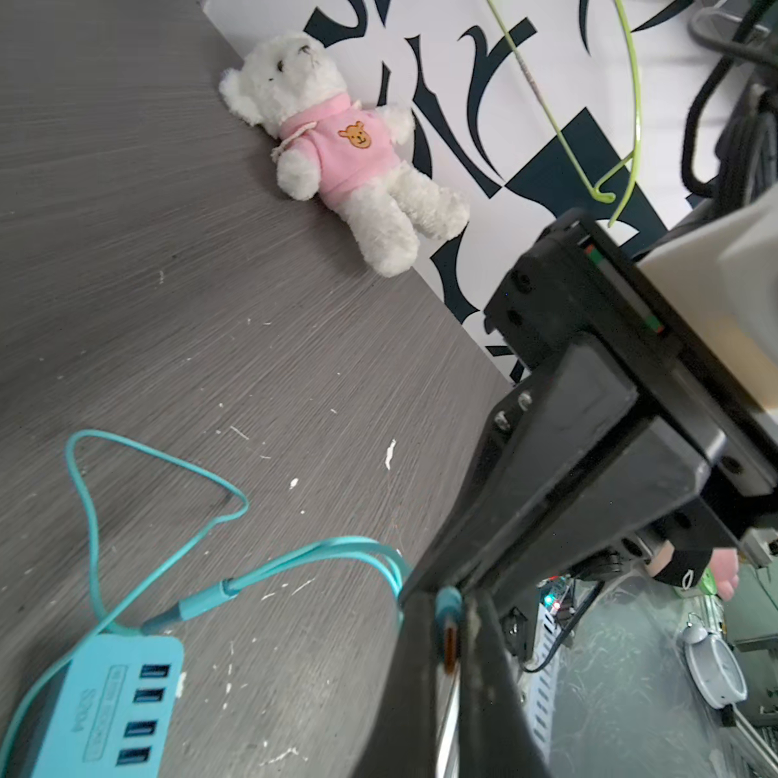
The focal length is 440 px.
how much further does the gripper need to advance to be level with the blue power strip at pixel (x=102, y=730)
Give it in metres. Round it. Return JSON.
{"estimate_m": 0.05}
how much left or right till im lined up with the blue power strip at pixel (x=102, y=730)
Give it in metres. Round it. Return JSON. Positive means right.
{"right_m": -0.16}
